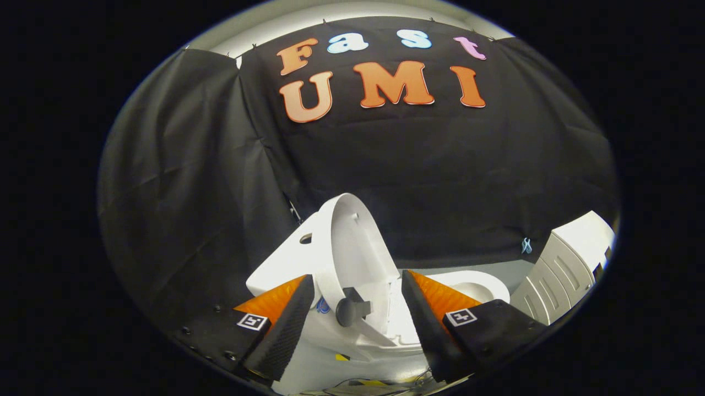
how far apart the open bowl at pixel (473, 286) and the small square black-and-white marker at pixel (460, 317)
a: 57.7 centimetres
b: 27.1 centimetres
c: 122.9 centimetres
a
Between the surface at (249, 323) and the open bowl at pixel (473, 286), which is further from where the shot was taken?
a: the surface at (249, 323)
b: the open bowl at pixel (473, 286)
b
Which is the more faraway one, the small square black-and-white marker at pixel (460, 317) or the surface at (291, 181)?
a: the surface at (291, 181)
b: the small square black-and-white marker at pixel (460, 317)
a
What's the spatial distance between the surface at (249, 323) and the white tank at pixel (287, 258)?
a: 110.1 centimetres
b: 68.4 centimetres
c: 42.5 centimetres
d: 26.4 centimetres
d
i need the depth for the white tank at pixel (287, 258)
a: 30.9 centimetres
b: 17.4 centimetres
c: 54.8 centimetres
d: 97.3 centimetres
a
